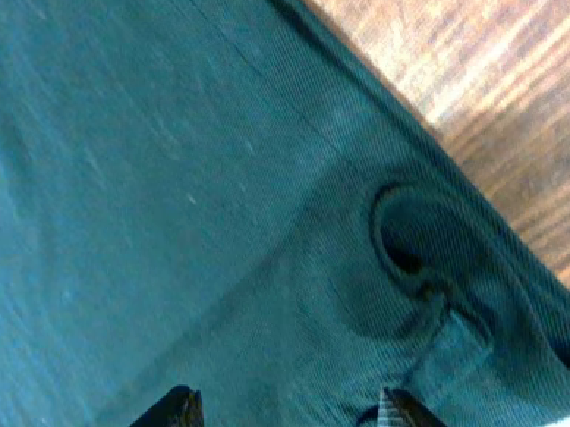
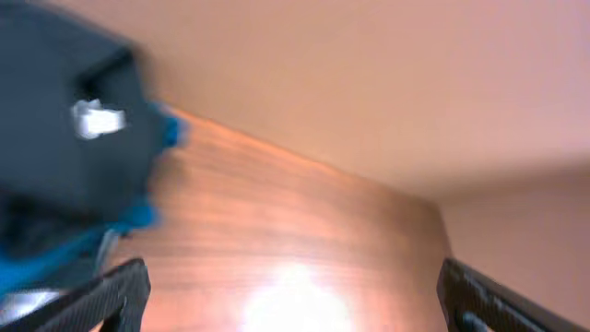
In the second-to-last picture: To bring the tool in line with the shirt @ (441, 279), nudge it right.
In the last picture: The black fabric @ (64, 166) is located 16.6 centimeters from the end effector's fingertips.
